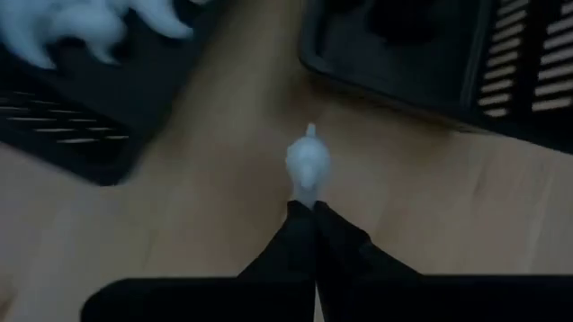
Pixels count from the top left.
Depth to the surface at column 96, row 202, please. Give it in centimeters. Close to 12.2 cm.
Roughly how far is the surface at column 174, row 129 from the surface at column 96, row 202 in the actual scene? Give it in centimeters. Estimated: 4.5 cm.
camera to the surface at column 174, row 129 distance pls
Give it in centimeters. About 12.8 cm.
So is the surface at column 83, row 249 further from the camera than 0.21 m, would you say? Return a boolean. False
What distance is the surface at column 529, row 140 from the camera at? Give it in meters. Approximately 0.101 m.
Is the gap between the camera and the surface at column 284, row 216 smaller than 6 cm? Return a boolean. False
